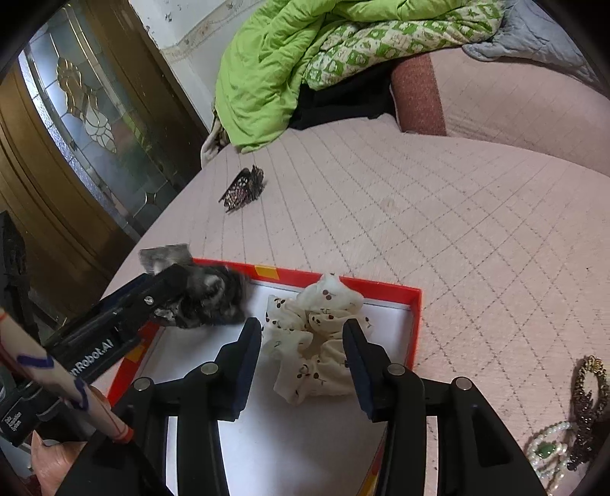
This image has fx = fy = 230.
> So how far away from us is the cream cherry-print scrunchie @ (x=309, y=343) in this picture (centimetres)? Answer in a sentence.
The camera sees the cream cherry-print scrunchie @ (x=309, y=343) at a depth of 14.1 centimetres.
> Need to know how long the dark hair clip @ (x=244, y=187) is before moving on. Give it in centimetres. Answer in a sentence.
Based on the photo, the length of the dark hair clip @ (x=244, y=187) is estimated at 8.9 centimetres.
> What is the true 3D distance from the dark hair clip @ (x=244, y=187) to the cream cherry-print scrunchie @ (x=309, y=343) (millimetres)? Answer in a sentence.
The dark hair clip @ (x=244, y=187) and the cream cherry-print scrunchie @ (x=309, y=343) are 286 millimetres apart.
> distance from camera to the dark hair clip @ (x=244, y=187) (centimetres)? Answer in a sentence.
The z-distance from the camera to the dark hair clip @ (x=244, y=187) is 35.0 centimetres.
